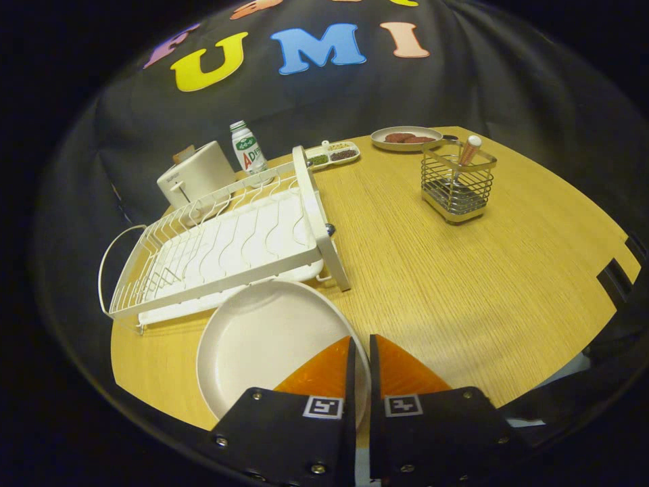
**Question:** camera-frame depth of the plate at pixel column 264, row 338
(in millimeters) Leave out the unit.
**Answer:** 198

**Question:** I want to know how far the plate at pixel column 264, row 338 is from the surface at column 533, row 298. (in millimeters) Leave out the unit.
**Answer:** 283

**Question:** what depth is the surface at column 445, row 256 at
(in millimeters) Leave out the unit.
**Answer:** 228

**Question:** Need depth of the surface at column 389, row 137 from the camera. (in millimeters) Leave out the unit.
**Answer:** 551

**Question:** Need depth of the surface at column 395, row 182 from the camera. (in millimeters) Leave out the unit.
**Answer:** 388

